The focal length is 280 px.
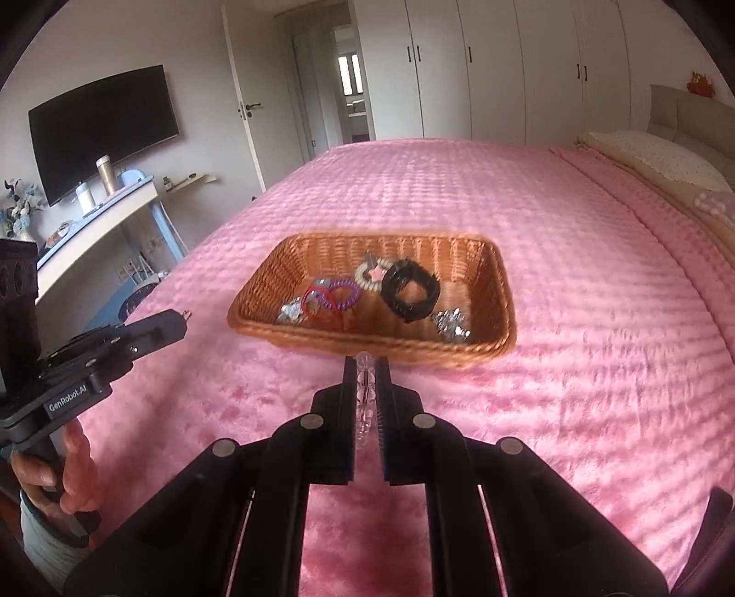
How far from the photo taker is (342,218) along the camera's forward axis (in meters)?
0.555

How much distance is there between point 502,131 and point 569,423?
207.4 centimetres

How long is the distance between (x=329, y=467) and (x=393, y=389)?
0.042m

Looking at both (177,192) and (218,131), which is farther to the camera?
(218,131)

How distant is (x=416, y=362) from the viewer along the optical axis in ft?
0.873

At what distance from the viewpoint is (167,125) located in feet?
3.793

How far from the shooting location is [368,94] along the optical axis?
5.453ft

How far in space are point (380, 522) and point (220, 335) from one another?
0.296 m

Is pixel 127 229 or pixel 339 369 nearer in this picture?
pixel 339 369

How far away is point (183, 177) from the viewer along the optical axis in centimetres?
146.2

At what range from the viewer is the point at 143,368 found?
30.7 cm

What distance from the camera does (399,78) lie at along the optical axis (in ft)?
4.980

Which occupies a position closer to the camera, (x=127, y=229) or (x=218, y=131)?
(x=127, y=229)

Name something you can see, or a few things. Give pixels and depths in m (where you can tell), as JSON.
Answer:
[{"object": "wicker basket", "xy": [367, 342], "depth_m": 0.232}, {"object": "desk", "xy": [105, 216]}, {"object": "black clip", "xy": [411, 292], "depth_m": 0.351}, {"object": "clear bead bracelet", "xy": [365, 391]}]

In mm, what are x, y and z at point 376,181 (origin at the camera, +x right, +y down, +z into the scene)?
(27, -319, 727)

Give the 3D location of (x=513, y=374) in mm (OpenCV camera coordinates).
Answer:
(146, 75, 249)

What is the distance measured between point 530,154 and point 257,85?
2159 millimetres

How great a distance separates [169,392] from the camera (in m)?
0.273
